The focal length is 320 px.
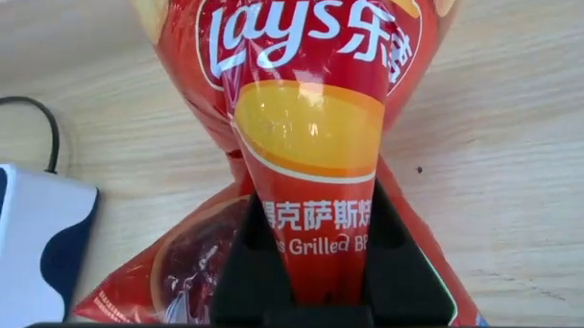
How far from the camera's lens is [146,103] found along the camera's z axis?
29.2cm

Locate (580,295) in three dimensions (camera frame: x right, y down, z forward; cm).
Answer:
(15.8, 7.3, 17.3)

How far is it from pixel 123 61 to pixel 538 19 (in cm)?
36.2

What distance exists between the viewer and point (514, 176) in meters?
0.199

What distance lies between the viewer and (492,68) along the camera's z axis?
0.748 ft

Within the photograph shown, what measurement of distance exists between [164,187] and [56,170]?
0.120 m

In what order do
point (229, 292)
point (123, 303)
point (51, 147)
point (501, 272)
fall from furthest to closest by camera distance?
point (51, 147), point (501, 272), point (123, 303), point (229, 292)

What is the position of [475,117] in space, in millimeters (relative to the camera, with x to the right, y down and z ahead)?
(127, -32, 218)

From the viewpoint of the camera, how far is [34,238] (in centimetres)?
20.0

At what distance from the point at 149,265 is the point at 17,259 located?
15.0 centimetres

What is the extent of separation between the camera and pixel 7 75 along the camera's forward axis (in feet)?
1.165

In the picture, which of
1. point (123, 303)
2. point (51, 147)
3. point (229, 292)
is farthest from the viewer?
point (51, 147)

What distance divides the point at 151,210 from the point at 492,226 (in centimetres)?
24.1

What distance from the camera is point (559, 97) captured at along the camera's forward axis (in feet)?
0.689

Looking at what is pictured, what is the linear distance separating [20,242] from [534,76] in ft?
1.163

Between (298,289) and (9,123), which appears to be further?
(9,123)

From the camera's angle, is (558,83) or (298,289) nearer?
(298,289)

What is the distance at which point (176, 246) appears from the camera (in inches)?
4.17

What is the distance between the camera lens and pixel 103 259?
241 mm

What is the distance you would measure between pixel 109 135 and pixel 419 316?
0.302m

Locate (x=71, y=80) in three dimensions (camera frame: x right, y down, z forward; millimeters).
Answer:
(-230, -88, 327)

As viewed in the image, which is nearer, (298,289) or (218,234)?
(298,289)

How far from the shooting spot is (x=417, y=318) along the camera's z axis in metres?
0.063
